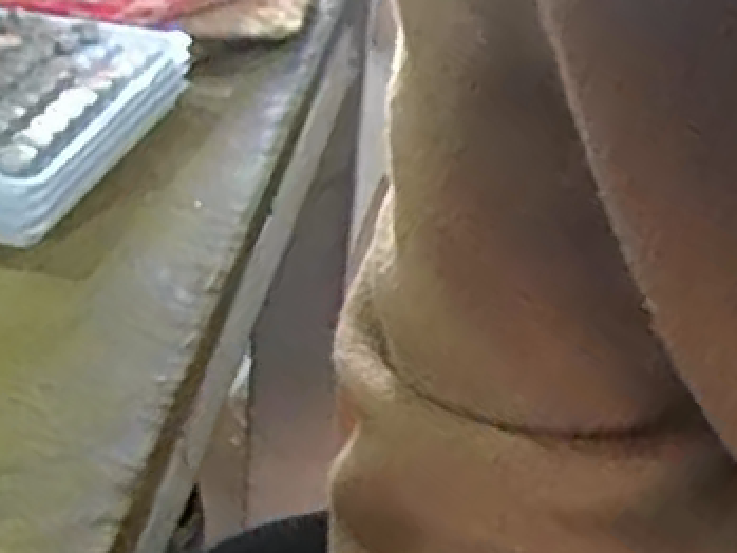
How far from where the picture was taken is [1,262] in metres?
0.34

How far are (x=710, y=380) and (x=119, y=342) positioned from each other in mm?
161

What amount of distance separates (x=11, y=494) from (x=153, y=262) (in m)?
0.11

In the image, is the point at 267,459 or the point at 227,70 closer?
the point at 227,70

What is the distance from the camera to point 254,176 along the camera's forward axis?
1.319 feet

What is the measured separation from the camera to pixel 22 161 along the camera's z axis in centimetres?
34.5

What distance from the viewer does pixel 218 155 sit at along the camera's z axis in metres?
0.41

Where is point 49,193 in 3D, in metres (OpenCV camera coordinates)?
(-0.094, -0.025, 0.344)

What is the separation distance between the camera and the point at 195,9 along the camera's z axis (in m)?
0.48

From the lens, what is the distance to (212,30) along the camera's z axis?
0.48 meters

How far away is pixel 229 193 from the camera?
0.39m

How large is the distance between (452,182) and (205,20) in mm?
253

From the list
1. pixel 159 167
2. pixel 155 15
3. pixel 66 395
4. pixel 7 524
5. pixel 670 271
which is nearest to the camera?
pixel 670 271

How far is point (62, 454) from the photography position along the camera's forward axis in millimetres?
269

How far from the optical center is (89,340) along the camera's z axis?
313 mm

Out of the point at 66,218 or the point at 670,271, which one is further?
the point at 66,218

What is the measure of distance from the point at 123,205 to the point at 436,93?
158 millimetres

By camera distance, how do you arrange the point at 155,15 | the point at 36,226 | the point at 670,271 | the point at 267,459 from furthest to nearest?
the point at 267,459 → the point at 155,15 → the point at 36,226 → the point at 670,271

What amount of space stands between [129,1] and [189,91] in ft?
0.23

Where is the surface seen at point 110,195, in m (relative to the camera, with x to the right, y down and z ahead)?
(-0.083, -0.026, 0.378)

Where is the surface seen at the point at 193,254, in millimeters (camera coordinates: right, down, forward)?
(-52, -7, 352)

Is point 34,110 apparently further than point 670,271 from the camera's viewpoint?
Yes

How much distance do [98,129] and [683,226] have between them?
0.22 metres
